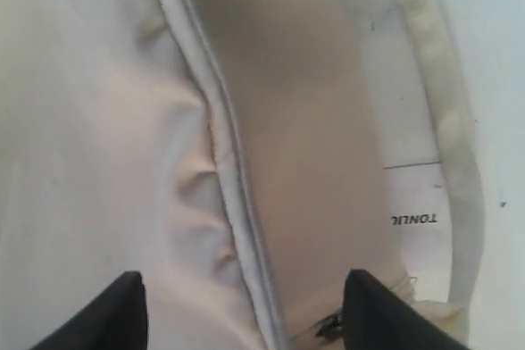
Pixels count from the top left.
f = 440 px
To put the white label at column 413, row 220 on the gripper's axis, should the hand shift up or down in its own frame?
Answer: down
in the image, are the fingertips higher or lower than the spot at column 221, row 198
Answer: lower
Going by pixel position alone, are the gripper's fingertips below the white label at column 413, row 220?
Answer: yes
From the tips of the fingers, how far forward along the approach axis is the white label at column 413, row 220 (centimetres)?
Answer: 15.3
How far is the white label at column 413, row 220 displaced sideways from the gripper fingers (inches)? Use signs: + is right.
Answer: 4.3
